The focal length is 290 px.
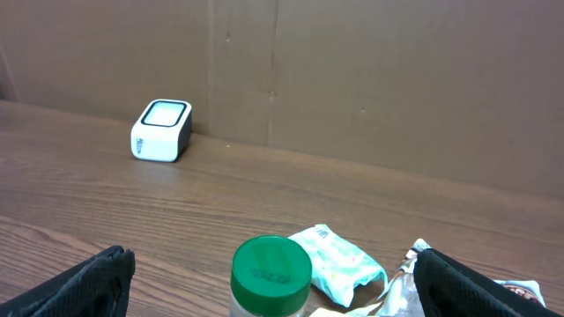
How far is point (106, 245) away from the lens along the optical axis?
34.1cm

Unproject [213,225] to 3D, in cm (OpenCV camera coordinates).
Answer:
(-9.0, 9.3, 38.9)

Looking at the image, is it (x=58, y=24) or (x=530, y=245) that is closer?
(x=530, y=245)

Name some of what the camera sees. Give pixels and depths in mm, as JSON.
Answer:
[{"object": "jar", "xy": [272, 275], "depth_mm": 218}, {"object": "teal packet", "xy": [338, 261], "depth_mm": 320}]

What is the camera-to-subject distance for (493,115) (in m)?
0.520

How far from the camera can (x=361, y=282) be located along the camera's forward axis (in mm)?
281

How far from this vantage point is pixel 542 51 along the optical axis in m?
0.468

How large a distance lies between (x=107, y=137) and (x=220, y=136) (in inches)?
9.65

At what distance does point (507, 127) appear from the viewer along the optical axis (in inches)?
20.56

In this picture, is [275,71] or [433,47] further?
[275,71]

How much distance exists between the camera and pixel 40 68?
2.442 feet

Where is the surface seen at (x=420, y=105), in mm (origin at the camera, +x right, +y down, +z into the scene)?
(270, -100, 543)

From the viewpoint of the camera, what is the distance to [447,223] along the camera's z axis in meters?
0.443

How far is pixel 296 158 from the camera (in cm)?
60.9

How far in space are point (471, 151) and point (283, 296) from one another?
1.714 feet

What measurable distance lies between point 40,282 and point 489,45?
0.706 meters

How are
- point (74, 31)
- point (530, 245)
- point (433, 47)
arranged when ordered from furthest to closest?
point (74, 31) → point (433, 47) → point (530, 245)

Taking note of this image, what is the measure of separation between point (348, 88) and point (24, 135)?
2.243 feet
